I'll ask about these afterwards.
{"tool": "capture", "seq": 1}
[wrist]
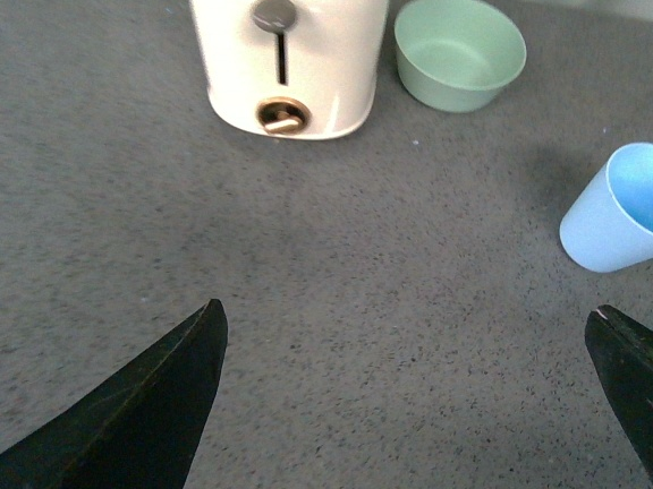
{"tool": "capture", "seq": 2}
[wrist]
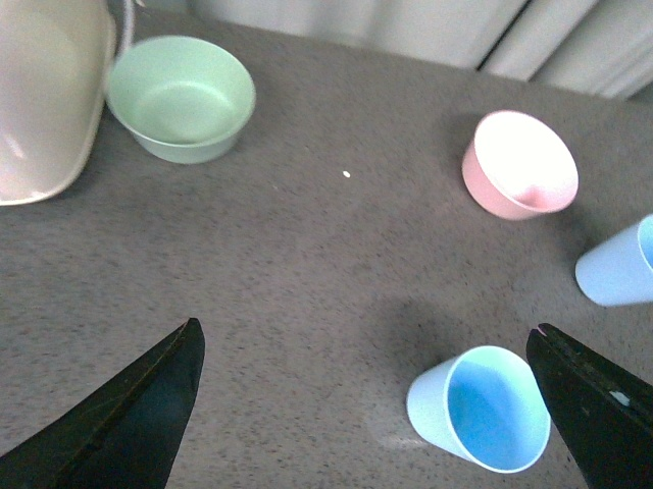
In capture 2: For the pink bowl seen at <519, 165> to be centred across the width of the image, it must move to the left.
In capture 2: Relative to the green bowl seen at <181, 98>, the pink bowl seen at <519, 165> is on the right in the image.
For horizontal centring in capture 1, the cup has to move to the left.
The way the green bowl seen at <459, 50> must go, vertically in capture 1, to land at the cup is down.
